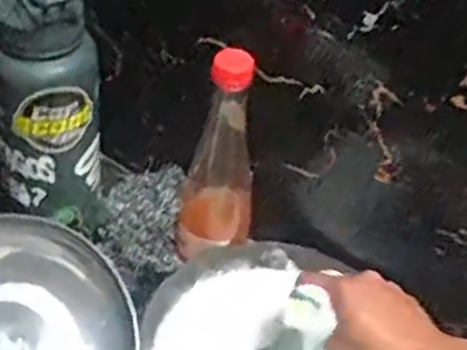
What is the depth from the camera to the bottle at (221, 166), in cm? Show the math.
Edge pixels: (221, 49), (215, 246)
Physical size across the line of sight ≈ 17.6 cm
Size in the image = sqrt((221 - 215)^2 + (246 - 49)^2) = 197 px
Focal length ≈ 790 px
Distance = focal length * physical size / size in the image = 790 * 17.6 / 197 = 70.6 cm
